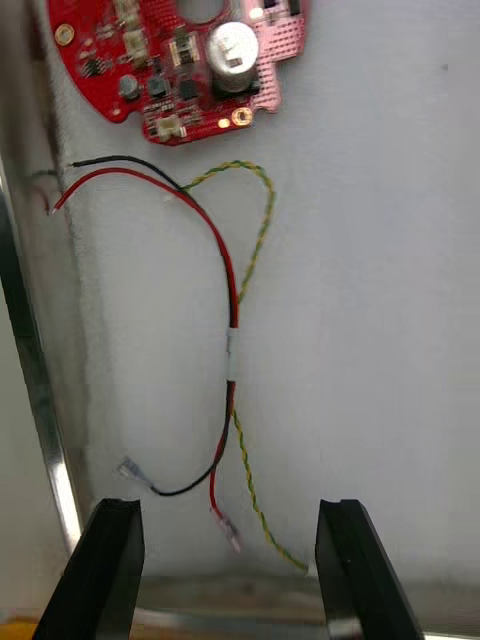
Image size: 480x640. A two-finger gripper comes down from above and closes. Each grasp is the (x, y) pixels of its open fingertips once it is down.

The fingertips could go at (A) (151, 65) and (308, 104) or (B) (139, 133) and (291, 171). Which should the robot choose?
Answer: A

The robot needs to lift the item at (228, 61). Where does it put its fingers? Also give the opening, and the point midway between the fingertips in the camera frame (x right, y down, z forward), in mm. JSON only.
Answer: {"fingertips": [[179, 71], [288, 64]], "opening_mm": 38, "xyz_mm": [1, -87, 135]}

